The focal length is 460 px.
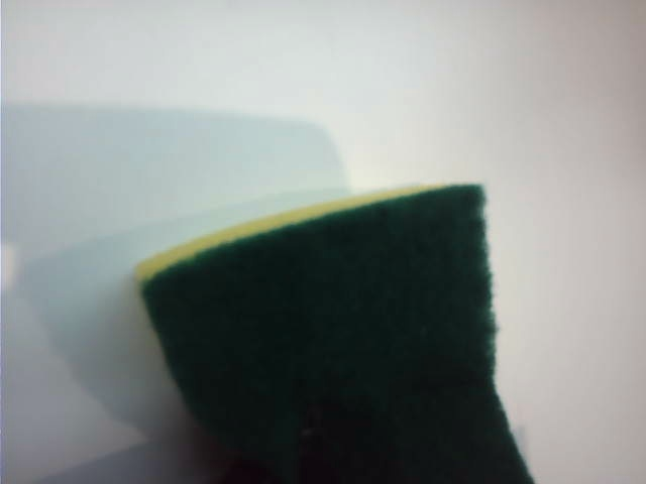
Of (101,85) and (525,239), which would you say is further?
(525,239)

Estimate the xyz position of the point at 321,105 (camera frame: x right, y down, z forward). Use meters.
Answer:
(-0.002, -0.033, 0.111)

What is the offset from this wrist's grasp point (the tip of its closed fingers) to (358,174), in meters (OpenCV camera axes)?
(0.016, -0.055, 0.018)

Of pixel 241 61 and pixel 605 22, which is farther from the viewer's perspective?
pixel 605 22

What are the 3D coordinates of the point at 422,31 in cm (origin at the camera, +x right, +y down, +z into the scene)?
(2.4, -5.7, 12.4)

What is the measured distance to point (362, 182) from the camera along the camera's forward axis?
11.4cm

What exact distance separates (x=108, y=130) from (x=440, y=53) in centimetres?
8.7

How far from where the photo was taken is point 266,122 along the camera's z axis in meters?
0.105

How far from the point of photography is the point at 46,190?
0.284 feet

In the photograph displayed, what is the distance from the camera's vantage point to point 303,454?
0.081 metres

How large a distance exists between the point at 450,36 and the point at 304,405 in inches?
4.16

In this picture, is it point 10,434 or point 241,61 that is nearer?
point 10,434

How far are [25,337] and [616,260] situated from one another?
161mm

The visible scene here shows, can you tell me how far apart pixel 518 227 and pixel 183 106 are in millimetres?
95

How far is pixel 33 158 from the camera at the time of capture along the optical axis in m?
0.086

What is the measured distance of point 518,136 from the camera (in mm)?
135

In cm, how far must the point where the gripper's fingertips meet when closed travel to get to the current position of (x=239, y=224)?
4.4

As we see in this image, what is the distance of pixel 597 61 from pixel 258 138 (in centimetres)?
12.0

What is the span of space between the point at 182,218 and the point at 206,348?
0.033m

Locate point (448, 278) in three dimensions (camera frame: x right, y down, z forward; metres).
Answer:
(0.024, 0.007, 0.094)

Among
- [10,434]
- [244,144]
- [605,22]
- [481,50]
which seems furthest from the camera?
[605,22]

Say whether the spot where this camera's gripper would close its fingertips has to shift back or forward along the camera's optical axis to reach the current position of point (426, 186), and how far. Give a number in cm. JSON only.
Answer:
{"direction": "forward", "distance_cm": 2.6}

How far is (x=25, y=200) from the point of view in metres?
0.085

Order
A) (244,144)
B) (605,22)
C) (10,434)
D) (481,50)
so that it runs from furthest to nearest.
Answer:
1. (605,22)
2. (481,50)
3. (244,144)
4. (10,434)

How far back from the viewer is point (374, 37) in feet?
0.387

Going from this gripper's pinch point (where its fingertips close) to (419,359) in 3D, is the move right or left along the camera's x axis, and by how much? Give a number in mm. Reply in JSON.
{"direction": "right", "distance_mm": 26}

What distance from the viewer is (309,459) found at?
8.0cm
